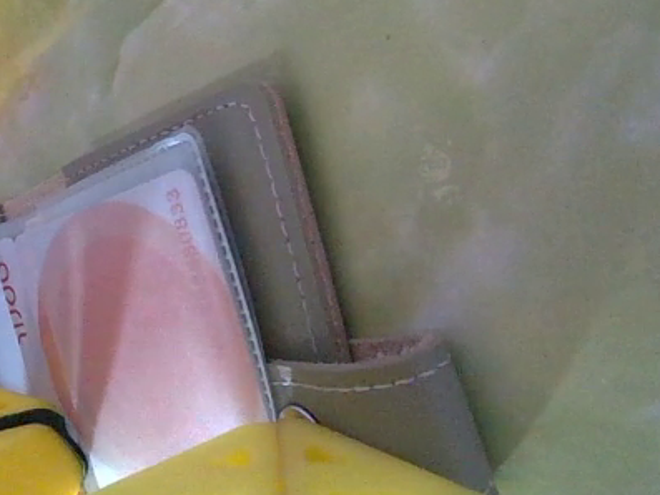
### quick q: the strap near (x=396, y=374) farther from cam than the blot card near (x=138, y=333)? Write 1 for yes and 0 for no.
0

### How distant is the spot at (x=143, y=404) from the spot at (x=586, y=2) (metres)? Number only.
0.092

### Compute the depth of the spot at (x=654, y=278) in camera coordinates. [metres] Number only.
0.071

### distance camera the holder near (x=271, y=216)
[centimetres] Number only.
9.5

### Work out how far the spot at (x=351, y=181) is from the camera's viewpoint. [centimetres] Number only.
9.2

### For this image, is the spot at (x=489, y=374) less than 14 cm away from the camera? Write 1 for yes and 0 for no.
1

